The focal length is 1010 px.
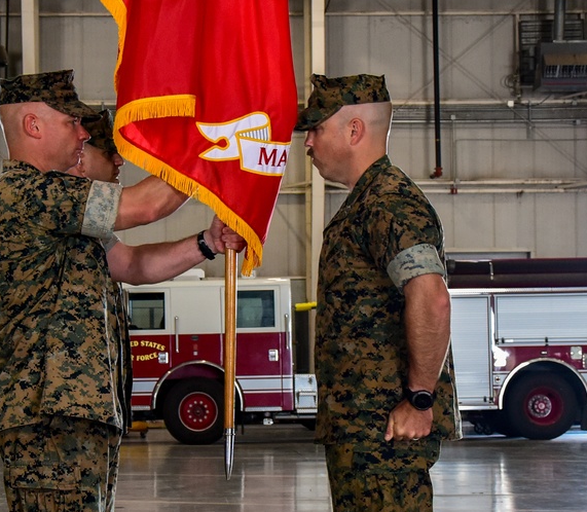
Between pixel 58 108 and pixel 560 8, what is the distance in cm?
1711

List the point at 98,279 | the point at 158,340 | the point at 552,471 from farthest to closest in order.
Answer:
the point at 158,340, the point at 552,471, the point at 98,279

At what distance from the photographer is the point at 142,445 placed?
46.5 feet

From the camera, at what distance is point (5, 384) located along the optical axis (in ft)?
10.1

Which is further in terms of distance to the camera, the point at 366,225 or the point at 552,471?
the point at 552,471

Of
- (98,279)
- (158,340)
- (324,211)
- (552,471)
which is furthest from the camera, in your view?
(324,211)

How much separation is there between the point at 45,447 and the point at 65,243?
2.12ft

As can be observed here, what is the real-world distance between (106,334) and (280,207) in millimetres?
15525

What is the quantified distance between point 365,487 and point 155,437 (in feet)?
42.6

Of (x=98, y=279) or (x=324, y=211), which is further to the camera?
(x=324, y=211)

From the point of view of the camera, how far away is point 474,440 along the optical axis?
1505cm

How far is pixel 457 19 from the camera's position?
19.5 m

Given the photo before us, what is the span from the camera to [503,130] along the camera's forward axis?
769 inches

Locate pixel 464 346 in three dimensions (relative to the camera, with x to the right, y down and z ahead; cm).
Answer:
(243, 130, 1463)

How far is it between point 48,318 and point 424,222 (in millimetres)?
1202

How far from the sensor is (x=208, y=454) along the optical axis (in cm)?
1270

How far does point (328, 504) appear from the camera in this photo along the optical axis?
326 inches

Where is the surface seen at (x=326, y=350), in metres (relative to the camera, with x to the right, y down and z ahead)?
(0.11, 0.31, 3.33)

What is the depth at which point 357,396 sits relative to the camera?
10.5 ft

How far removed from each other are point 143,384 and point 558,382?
19.4ft

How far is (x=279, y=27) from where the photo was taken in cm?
382

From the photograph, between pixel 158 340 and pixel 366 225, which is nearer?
pixel 366 225

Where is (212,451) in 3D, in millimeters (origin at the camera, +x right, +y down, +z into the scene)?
(-1063, 2567, 13128)
